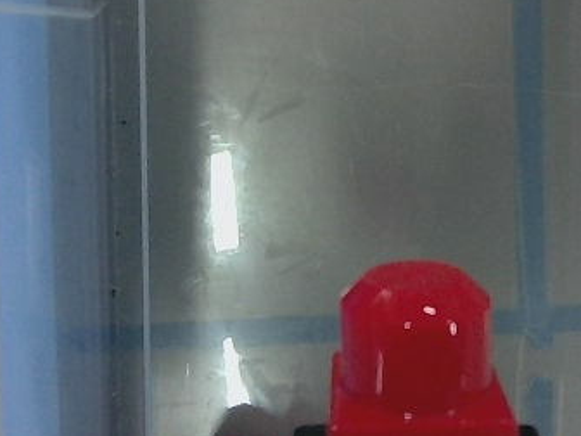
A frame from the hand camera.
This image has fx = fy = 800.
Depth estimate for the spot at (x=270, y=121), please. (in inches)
about 10.5 inches
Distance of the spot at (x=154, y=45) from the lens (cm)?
about 26.6 centimeters
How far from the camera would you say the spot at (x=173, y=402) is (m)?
about 0.287 meters
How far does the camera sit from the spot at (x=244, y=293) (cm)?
about 27.9 centimeters
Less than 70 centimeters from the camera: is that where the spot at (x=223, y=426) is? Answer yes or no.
yes
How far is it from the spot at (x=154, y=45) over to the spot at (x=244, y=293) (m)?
about 0.088 meters
